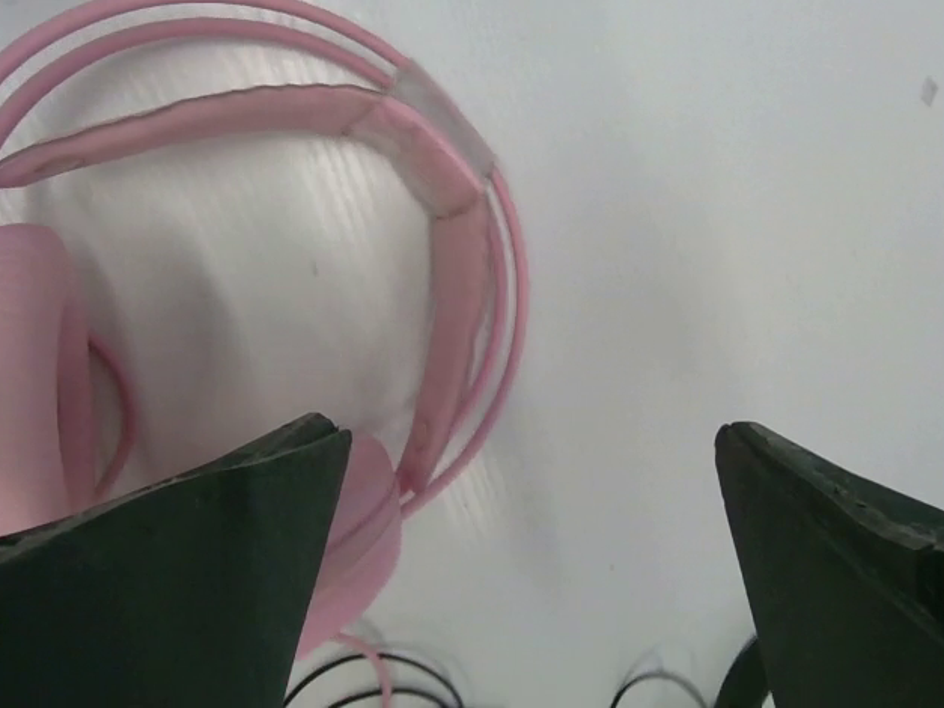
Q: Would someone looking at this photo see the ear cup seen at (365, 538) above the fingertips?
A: no
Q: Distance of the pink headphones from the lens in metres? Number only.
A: 0.142
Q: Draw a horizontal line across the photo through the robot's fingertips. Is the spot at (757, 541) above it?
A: no
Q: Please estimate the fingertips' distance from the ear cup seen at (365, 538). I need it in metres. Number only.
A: 0.081
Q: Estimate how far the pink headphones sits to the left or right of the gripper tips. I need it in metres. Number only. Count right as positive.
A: -0.116
